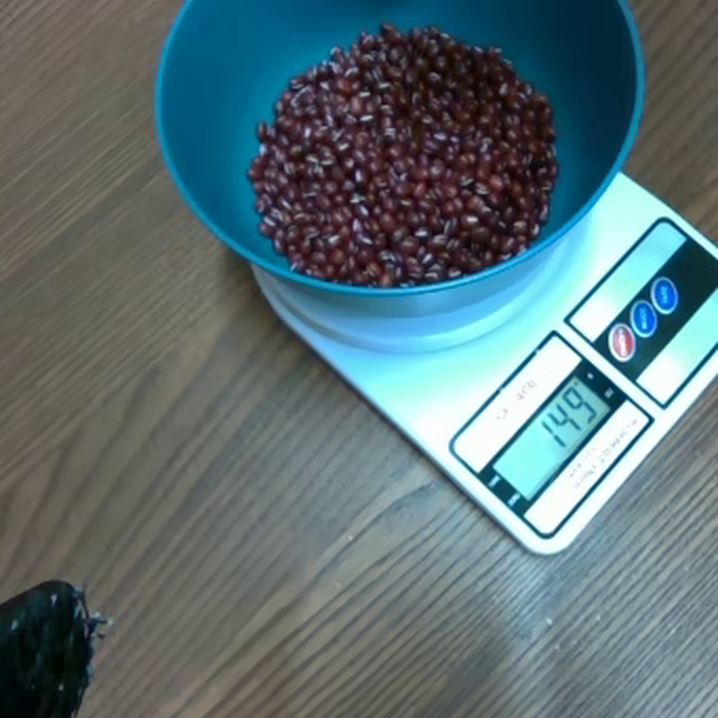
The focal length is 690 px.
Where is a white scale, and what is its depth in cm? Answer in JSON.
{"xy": [537, 403], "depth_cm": 28.0}
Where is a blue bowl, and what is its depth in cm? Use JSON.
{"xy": [238, 43], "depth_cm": 27.0}
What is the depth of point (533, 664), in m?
0.27
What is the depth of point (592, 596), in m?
0.28
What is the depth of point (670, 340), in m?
0.29
